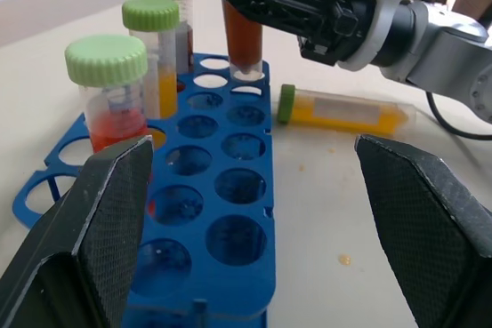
Question: Could you tell me the width of the loose yellow tube in meters? Round it.
Answer: 0.03 meters

Question: Along its longest axis, how long is the loose yellow tube in meters? Round it.
Answer: 0.11 meters

Question: Say the depth of the loose yellow tube. Report lengths in meters. Round it.
Answer: 0.30 meters

